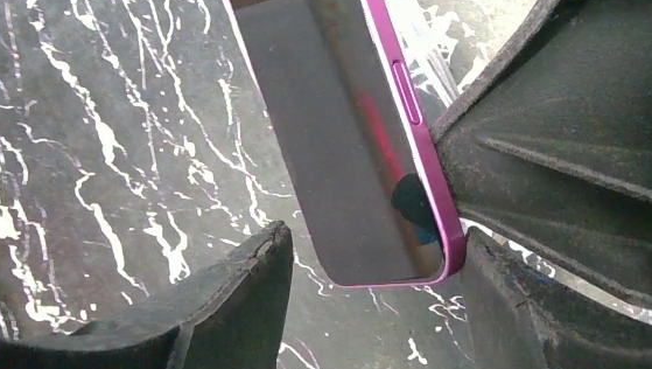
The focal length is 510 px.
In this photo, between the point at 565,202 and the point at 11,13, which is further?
the point at 11,13

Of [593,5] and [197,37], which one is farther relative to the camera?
[197,37]

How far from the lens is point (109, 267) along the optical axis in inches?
14.41

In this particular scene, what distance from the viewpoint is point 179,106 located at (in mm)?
328

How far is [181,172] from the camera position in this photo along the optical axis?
0.33m

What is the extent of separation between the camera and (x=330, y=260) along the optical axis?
169 mm

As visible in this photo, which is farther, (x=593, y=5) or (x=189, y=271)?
(x=189, y=271)

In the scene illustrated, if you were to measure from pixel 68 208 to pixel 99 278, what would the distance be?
0.06 metres

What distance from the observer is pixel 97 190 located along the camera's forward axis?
36.4 cm

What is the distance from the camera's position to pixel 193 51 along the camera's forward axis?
32.0 cm

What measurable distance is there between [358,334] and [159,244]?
14.7 cm

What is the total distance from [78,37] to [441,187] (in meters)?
0.32

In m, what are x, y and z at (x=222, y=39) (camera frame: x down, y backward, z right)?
(-0.087, -0.310, -0.061)

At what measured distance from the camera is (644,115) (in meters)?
0.09

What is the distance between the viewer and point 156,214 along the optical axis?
344 millimetres

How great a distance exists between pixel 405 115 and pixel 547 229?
45mm

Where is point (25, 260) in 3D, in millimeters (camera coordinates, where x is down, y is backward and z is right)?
(57, -401, -223)

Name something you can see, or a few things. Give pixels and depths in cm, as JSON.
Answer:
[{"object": "purple phone", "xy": [328, 113], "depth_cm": 14.9}]
